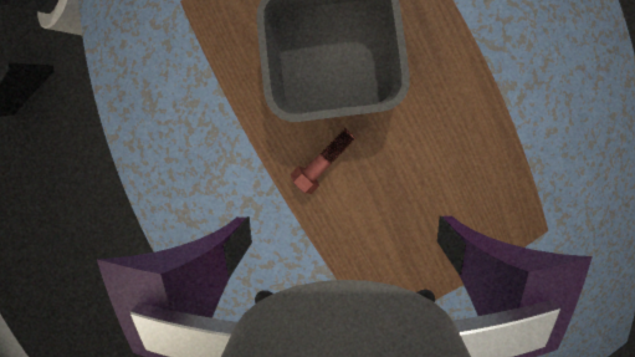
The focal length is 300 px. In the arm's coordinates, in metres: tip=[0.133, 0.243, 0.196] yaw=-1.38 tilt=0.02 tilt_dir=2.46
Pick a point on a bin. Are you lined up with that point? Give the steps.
Bin: at (332, 47)
Where the gripper would land: (346, 163)
Offset right in the picture ≈ -0.013 m
Offset up in the picture ≈ 0.114 m
Picture right, in the arm's axes = (cos(yaw), sin(yaw)) = (cos(-1.38), sin(-1.38)) = (0.190, -0.982)
Picture up, in the arm's axes = (-sin(yaw), cos(yaw)) = (0.982, 0.190)
Move = offset right × picture right + offset up × picture up = -0.013 × (0.190, -0.982) + 0.114 × (0.982, 0.190) = (0.109, 0.034) m
Target = tip + move = (0.133, 0.243) + (0.109, 0.034) = (0.242, 0.277) m
Length of the move = √(0.109² + 0.034²) = 0.114 m
Lined up (within 0.02 m)? 0.114 ≥ 0.02, so no
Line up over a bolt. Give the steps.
Bolt: at (321, 163)
Where the gripper would land: (346, 163)
Offset right in the picture ≈ -0.023 m
Offset up in the picture ≈ 0.003 m
Picture right, in the arm's axes = (cos(yaw), sin(yaw)) = (cos(-1.38), sin(-1.38)) = (0.190, -0.982)
Picture up, in the arm's axes = (-sin(yaw), cos(yaw)) = (0.982, 0.190)
Move = offset right × picture right + offset up × picture up = -0.023 × (0.190, -0.982) + 0.003 × (0.982, 0.190) = (-0.001, 0.023) m
Target = tip + move = (0.133, 0.243) + (-0.001, 0.023) = (0.132, 0.266) m
Length of the move = √((-0.001)² + 0.023²) = 0.023 m
Lined up before moving (within 0.02 m)? 0.023 ≥ 0.02, so no
